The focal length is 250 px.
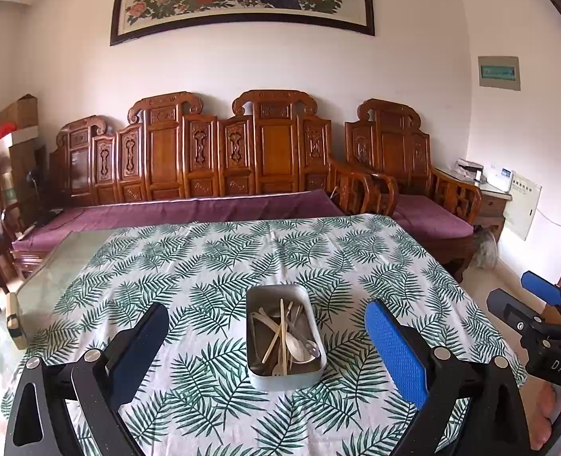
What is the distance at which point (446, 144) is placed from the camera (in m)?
1.59

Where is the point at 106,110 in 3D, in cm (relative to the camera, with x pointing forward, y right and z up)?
(122.7, -118.3, 82.7)

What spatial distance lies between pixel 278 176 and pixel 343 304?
1.09 meters

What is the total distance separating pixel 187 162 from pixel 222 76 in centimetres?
59.5

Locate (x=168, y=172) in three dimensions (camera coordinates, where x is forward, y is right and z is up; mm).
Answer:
(1391, -696, 349)

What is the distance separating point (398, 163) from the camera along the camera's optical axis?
1.53 metres

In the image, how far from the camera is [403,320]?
0.46m

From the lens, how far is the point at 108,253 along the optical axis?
653 mm

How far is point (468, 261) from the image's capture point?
3.907ft

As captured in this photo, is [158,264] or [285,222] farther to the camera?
[285,222]

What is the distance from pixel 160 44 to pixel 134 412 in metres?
1.81

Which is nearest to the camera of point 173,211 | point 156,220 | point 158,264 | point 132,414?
point 132,414

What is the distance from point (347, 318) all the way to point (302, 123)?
1.25m

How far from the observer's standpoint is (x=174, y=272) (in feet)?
1.95

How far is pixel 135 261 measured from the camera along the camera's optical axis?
2.050ft

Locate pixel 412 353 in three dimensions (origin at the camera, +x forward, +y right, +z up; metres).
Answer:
(0.072, 0.049, -0.046)

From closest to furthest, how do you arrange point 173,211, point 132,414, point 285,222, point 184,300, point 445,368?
point 445,368 < point 132,414 < point 184,300 < point 285,222 < point 173,211

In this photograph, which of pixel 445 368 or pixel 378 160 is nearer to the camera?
pixel 445 368

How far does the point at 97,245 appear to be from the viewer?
69.3 centimetres

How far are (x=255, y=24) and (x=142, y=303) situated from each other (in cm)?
163.4

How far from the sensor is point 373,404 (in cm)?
29.6

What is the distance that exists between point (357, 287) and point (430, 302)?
0.643 ft

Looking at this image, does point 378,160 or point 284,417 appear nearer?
point 284,417
